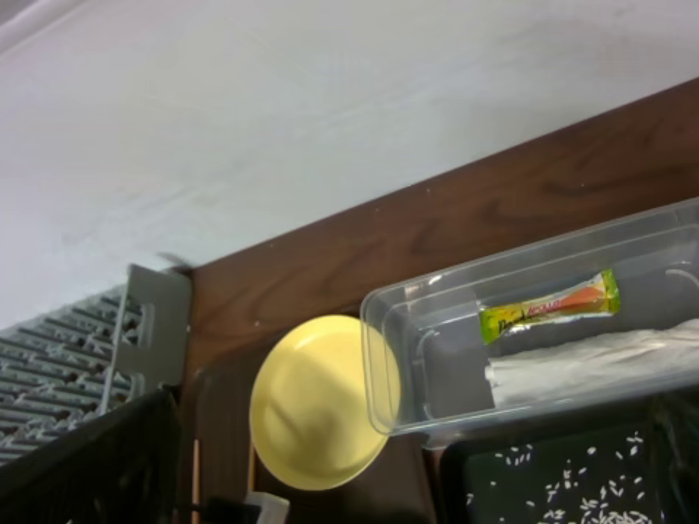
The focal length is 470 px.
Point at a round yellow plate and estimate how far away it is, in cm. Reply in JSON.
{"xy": [318, 443], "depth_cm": 51.1}
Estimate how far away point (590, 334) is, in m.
0.452
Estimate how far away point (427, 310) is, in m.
0.501
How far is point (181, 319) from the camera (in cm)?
65.9
